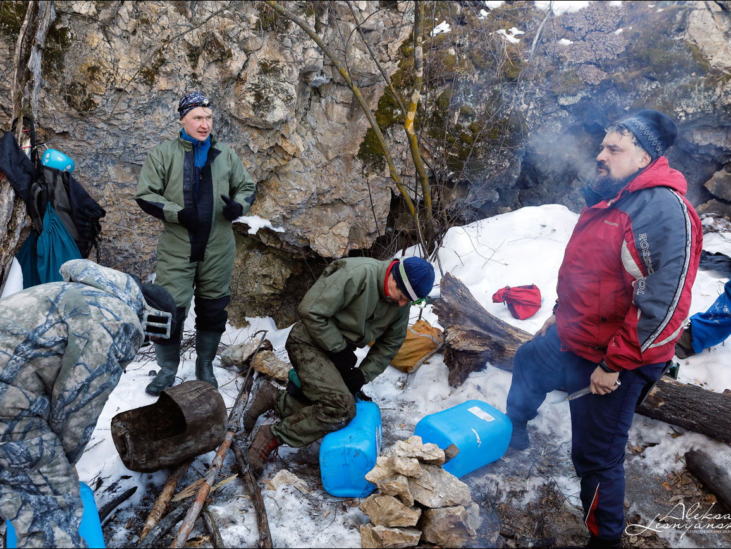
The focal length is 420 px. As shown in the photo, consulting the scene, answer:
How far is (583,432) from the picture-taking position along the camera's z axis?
2337 millimetres

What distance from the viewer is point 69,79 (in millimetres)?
4270

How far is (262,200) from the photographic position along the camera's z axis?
548cm

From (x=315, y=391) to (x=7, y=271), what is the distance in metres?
2.60

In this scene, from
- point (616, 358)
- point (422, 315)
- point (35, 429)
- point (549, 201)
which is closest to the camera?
point (35, 429)

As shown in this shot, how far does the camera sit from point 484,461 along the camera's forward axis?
284 cm

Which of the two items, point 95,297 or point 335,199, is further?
point 335,199

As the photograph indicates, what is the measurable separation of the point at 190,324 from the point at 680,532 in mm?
5234

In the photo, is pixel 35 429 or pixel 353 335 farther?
pixel 353 335

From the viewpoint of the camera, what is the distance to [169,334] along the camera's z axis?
77.7 inches

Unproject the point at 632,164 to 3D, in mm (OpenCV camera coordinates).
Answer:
(1413, -580, 2224)

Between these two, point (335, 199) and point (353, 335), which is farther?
point (335, 199)

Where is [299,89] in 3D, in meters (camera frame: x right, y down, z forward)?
(-0.83, -2.32, 5.30)

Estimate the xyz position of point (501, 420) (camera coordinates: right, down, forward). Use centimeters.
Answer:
(94, 100, 289)

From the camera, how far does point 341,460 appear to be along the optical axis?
8.40ft

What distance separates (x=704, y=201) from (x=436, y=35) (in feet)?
15.6

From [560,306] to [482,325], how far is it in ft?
3.56

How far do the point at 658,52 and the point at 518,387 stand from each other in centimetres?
593

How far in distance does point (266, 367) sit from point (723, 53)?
7.40 m

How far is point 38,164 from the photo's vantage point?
3.27 m

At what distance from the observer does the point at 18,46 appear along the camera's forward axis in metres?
3.52

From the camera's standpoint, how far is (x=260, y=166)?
534 centimetres

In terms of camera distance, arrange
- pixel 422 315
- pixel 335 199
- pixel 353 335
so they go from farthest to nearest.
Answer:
pixel 335 199 → pixel 422 315 → pixel 353 335
